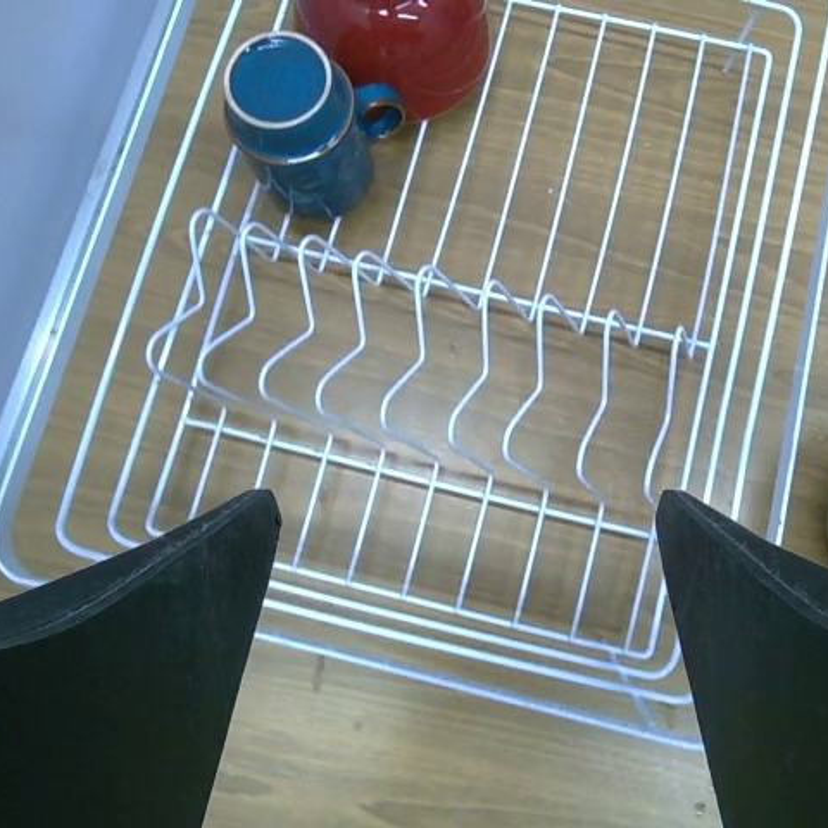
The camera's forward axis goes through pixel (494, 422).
Find x, y, z, in cm, such that the dark-blue mug is at the fingertip point plus (x, y, z) along the camera axes x right, y down, z forward.
Answer:
(-8.2, -15.5, 16.3)
What translation, in cm, carries the fingertip point onto the red cup? Express it along the camera axes: x right, y down, z forward.
Answer:
(-3.0, -22.0, 21.1)
